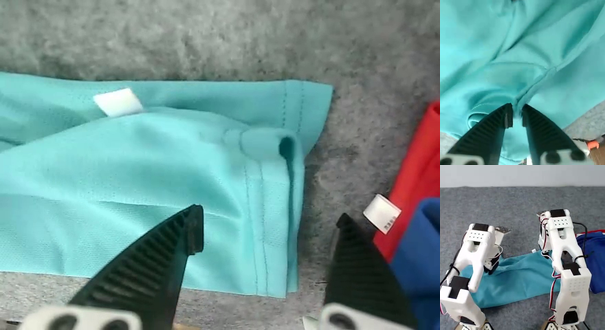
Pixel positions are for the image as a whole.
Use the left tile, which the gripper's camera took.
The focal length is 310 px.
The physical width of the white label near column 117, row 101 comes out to 0.4 inches.
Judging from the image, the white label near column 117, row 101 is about 0.7 inches long.
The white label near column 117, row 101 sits 5.1 inches from the camera.
